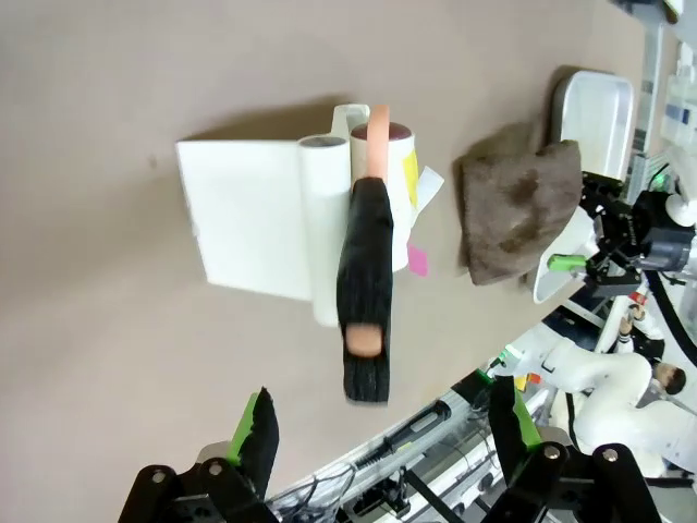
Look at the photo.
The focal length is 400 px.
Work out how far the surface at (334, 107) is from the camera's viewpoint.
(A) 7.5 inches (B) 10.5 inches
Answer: B
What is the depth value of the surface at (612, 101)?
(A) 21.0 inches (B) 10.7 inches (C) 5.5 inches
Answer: A
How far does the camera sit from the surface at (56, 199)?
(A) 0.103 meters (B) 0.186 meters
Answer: B
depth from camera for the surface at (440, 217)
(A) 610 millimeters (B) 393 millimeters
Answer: B
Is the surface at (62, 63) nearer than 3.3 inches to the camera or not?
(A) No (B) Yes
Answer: A
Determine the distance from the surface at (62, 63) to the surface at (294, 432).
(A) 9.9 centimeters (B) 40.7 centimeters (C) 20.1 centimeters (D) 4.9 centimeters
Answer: B
